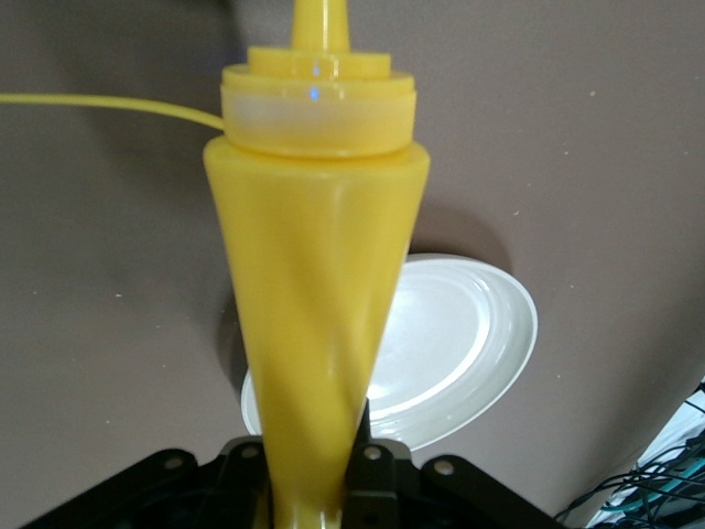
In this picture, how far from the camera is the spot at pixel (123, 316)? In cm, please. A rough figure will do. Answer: 22 cm
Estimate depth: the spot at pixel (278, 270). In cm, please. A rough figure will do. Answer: 9 cm
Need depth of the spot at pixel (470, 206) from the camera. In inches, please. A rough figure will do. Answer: 9 in
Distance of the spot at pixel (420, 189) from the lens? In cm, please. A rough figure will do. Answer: 15 cm
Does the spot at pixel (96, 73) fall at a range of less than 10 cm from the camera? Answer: No
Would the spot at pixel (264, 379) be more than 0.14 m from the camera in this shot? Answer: No
